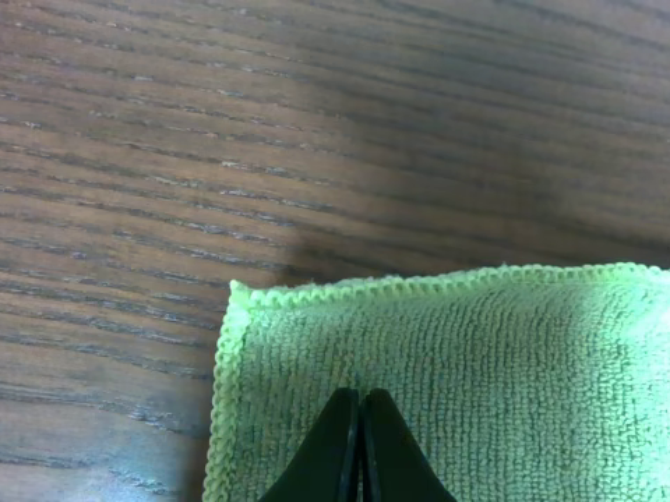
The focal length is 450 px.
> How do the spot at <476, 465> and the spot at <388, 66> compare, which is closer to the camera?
The spot at <476, 465>.
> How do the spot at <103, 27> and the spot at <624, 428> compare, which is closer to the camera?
The spot at <624, 428>.
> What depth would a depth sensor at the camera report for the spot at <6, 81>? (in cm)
11 centimetres.
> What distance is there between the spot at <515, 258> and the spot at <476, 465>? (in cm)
5 centimetres.
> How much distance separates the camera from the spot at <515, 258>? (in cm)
11 centimetres.
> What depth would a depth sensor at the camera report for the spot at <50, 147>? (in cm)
11 centimetres.
